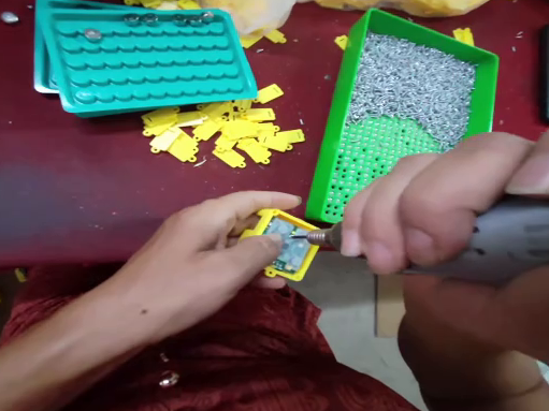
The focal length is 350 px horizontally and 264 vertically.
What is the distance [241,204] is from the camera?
195 mm

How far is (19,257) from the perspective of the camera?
21.7 cm

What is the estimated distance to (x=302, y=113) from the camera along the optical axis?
0.950 feet

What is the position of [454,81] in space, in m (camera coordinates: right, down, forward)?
(0.171, -0.158, 0.331)

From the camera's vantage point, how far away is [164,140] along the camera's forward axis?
0.800 feet

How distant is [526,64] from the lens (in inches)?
15.82

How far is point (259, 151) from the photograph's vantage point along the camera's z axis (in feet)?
0.886

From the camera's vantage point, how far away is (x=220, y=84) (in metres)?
0.242

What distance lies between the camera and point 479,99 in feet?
1.098

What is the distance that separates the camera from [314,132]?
292 millimetres

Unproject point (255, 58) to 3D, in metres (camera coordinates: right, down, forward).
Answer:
(-0.017, -0.165, 0.275)
